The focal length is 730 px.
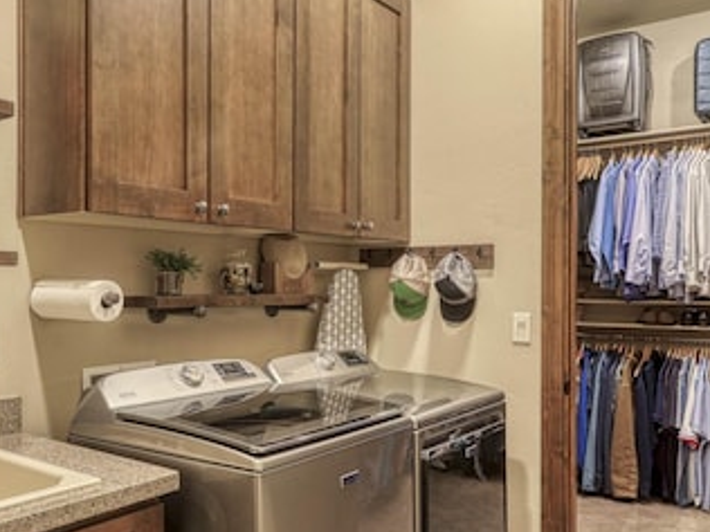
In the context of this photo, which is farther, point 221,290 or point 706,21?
point 706,21

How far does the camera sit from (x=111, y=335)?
212 cm

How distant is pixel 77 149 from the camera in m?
1.74

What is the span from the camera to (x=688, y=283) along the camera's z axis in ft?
13.9

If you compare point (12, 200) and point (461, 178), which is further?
point (461, 178)

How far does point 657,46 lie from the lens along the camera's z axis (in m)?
4.92

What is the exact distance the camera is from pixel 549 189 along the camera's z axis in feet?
9.11

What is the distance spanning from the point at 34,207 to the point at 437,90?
5.79 feet

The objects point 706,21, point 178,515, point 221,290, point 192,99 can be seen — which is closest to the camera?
point 178,515

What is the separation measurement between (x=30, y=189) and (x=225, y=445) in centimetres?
87

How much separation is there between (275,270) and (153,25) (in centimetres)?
97

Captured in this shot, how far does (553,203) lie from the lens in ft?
9.08

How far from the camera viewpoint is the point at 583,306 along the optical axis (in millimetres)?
4961

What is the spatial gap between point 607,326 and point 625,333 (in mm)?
122

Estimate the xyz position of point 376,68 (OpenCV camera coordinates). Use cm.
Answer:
(7, -75, 290)

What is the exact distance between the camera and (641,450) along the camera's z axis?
448cm

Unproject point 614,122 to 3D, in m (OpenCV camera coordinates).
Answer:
(1.50, -0.83, 4.63)

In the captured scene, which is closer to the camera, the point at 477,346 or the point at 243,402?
the point at 243,402

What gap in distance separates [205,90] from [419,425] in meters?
1.12

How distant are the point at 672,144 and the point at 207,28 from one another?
3372 millimetres

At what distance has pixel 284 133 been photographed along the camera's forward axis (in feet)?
7.82

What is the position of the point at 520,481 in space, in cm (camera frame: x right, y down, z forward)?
(61, 82, 282)

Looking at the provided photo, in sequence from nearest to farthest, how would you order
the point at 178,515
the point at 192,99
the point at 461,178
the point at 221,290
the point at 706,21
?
the point at 178,515 < the point at 192,99 < the point at 221,290 < the point at 461,178 < the point at 706,21
